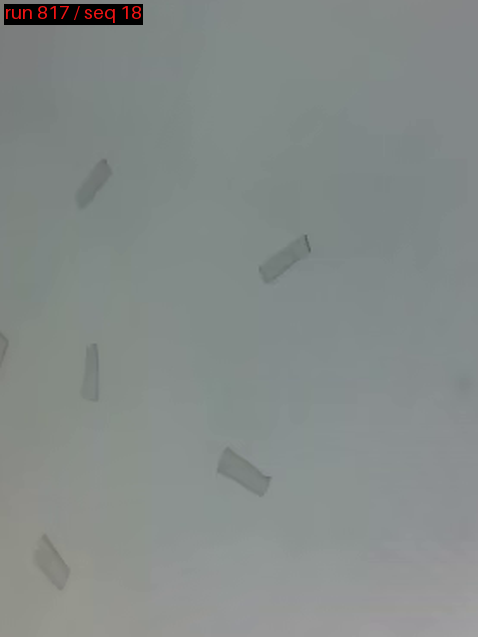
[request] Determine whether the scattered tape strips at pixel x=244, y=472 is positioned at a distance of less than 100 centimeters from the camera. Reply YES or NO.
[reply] YES
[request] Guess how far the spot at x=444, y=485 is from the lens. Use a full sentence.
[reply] The distance between the camera and the spot at x=444, y=485 comes out to 42.8 centimeters.
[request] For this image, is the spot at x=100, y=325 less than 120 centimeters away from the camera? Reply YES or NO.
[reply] YES
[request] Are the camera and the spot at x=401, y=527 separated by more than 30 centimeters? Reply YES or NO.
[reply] YES
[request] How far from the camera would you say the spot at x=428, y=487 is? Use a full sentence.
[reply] From the lens, the spot at x=428, y=487 is about 43.3 centimeters away.
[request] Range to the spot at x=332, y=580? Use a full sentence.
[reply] The z-distance from the camera to the spot at x=332, y=580 is 46.3 centimeters.
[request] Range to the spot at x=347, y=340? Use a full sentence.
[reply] The z-distance from the camera to the spot at x=347, y=340 is 46.4 centimeters.
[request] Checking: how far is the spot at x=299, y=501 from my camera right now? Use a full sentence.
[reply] Looking through the camera, the spot at x=299, y=501 is about 47.7 centimeters away.
